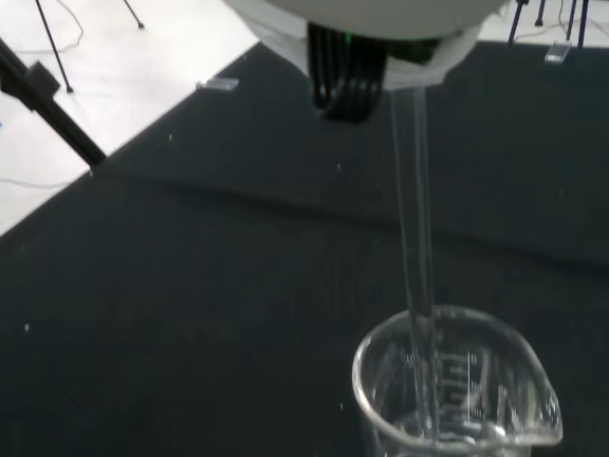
Of pixel x=512, y=347 and pixel x=13, y=298, which has the smaller depth?
A. pixel x=512, y=347
B. pixel x=13, y=298
A.
Say which is nearer to the lens: pixel x=130, y=245 or pixel x=309, y=399.
A. pixel x=309, y=399
B. pixel x=130, y=245
A.
depth of pixel x=289, y=194
A. 194.3 centimeters
B. 376.5 centimeters
C. 51.8 centimeters
D. 100.3 centimeters
C.
